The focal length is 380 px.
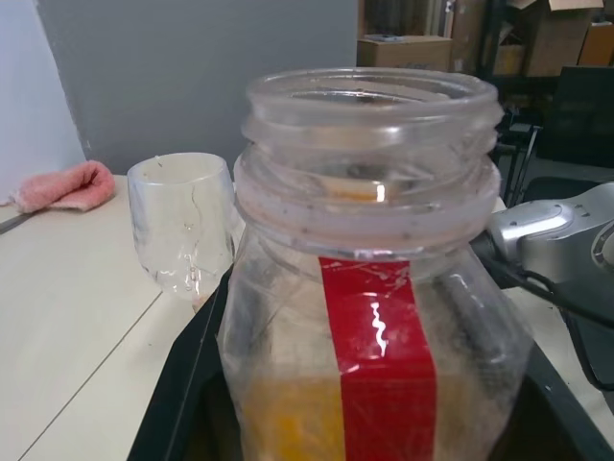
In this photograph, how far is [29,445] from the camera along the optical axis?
0.852ft

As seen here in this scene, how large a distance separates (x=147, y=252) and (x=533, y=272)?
0.261 meters

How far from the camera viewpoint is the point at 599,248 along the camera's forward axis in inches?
9.63

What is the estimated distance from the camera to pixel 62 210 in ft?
1.977

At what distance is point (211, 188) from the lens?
0.234 meters

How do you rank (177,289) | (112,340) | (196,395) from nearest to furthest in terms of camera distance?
(196,395) → (177,289) → (112,340)

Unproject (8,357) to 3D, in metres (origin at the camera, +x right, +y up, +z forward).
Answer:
(-0.268, -0.110, 0.330)

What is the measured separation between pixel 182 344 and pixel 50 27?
875 mm

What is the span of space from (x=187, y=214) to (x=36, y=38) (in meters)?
0.717

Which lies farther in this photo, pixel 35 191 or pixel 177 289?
pixel 35 191

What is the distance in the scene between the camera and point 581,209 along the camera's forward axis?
0.872 ft

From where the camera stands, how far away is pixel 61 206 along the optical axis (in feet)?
1.948

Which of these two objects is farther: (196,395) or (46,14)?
(46,14)

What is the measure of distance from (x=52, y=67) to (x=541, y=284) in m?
0.879

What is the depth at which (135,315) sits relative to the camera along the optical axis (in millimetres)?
372

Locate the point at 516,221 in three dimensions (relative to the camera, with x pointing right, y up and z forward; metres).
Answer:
(0.151, 0.008, 0.284)

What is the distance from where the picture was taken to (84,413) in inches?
10.98
